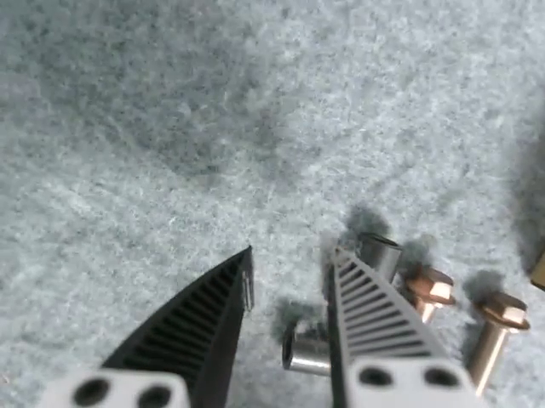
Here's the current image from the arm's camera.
Operator: Pixel (277, 354): how much farther than pixel (149, 73)? [cm] Digits only.
Robot: 2.3
Operator: Report the depth value at pixel (212, 135). [cm] Digits only.
Robot: 14.4
Operator: For this image, determine the depth of pixel (214, 202). [cm] Digits only.
Robot: 14.9
Operator: What's the z-distance of pixel (414, 121) from the camera? [cm] Digits only.
Robot: 15.0
